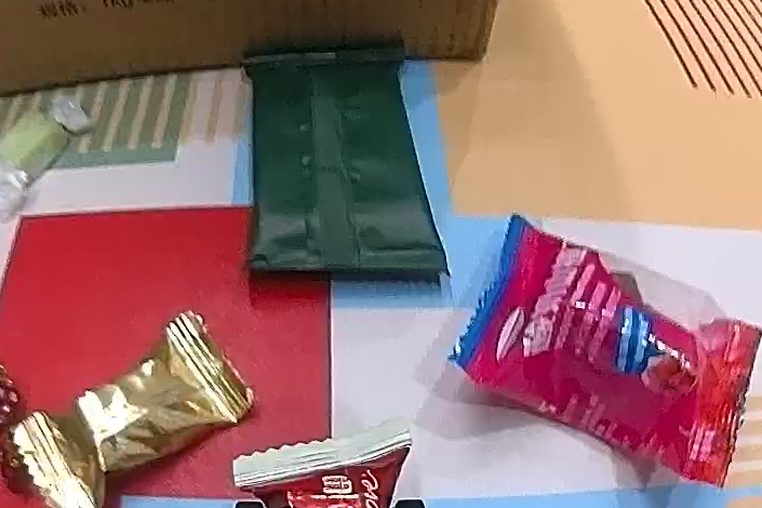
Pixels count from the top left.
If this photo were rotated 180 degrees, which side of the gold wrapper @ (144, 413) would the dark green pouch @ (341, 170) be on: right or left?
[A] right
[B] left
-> [B]
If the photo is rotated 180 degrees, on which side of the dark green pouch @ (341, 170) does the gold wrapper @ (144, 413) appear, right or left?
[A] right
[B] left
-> [A]
